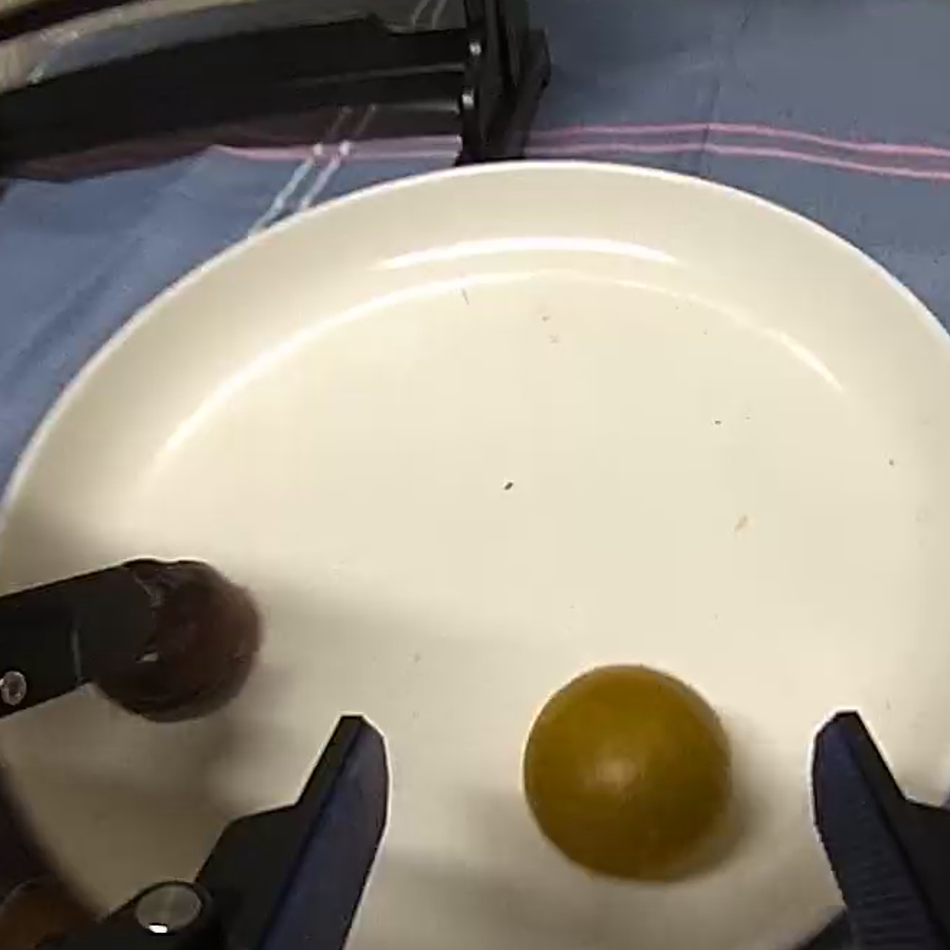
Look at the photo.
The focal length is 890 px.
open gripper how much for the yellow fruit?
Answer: 3.7cm
